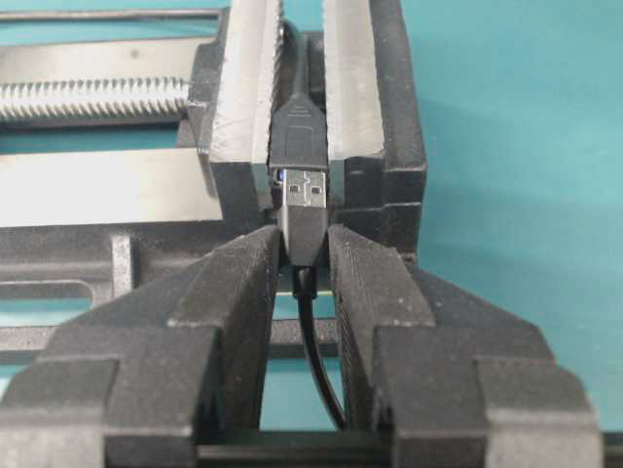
Between point (620, 110) and the vise located at (385, 147), which is further from where the shot was taken? point (620, 110)
i need the depth for point (111, 45) 309 millimetres
Where along the depth axis is the connector located at (297, 137), counting from the camera? 208 millimetres
